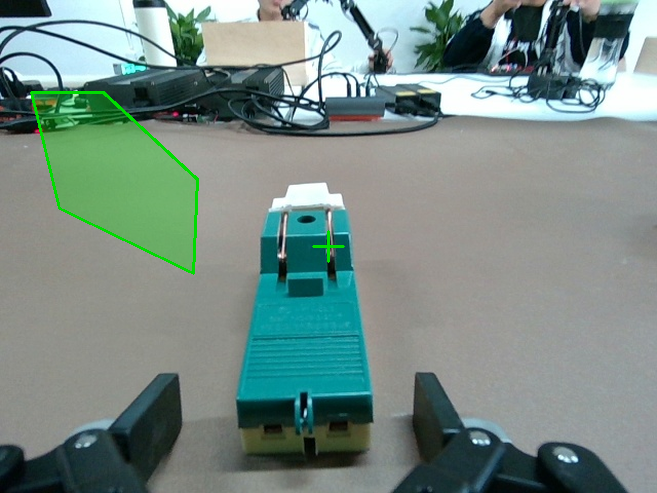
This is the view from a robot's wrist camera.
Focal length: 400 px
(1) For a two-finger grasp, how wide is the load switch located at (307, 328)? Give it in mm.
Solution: roughly 43mm
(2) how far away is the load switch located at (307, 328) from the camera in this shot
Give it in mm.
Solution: roughly 149mm
